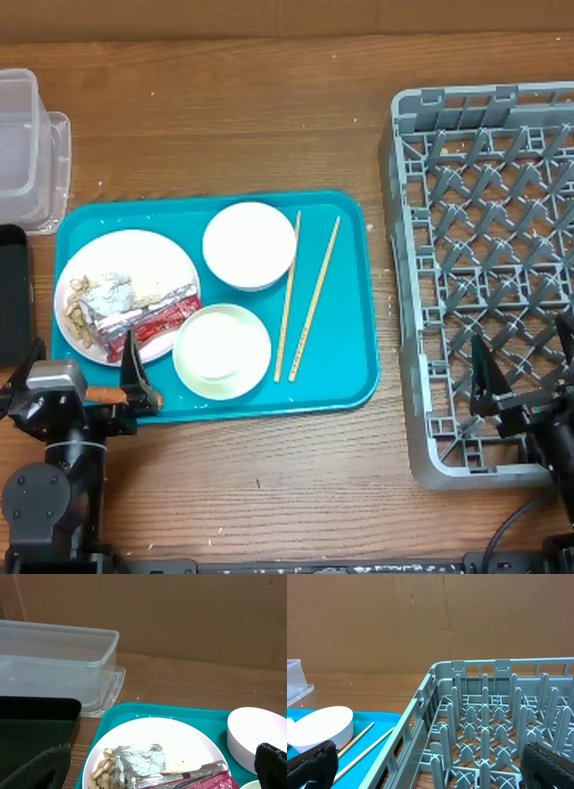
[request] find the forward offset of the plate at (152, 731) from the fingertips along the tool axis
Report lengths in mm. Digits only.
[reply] 181
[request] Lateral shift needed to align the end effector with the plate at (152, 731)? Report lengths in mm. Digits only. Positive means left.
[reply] 19
